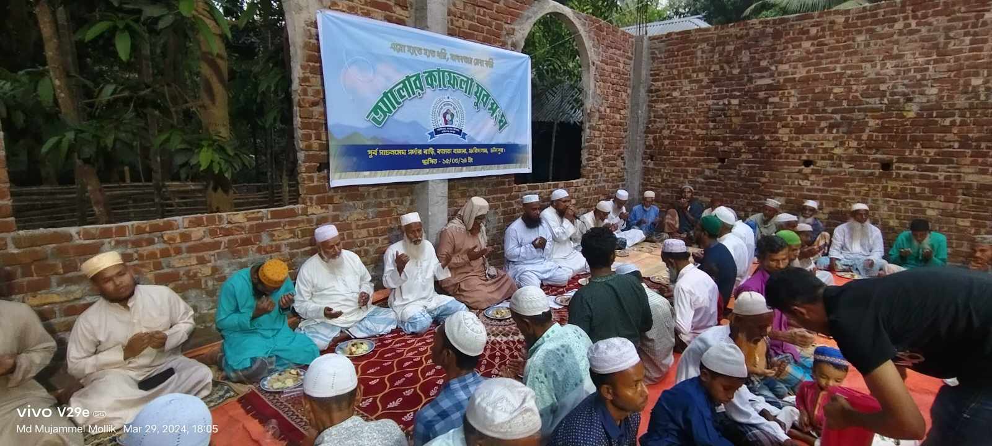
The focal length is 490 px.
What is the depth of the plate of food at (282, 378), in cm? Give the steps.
Endpoints: (259, 385), (304, 373)
True size ≈ 32.4 cm
Size in pixels = √((304 - 259)² + (385 - 373)²) = 47 px
Distance = focal length × true size / size in pixels = 490 × 32.4 / 47 = 337.8 cm
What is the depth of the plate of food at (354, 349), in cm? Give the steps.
Endpoints: (334, 349), (375, 346)
True size ≈ 33.0 cm
Size in pixels = √((375 - 334)² + (349 - 346)²) = 41 px
Distance = focal length × true size / size in pixels = 490 × 33.0 / 41 = 394.4 cm
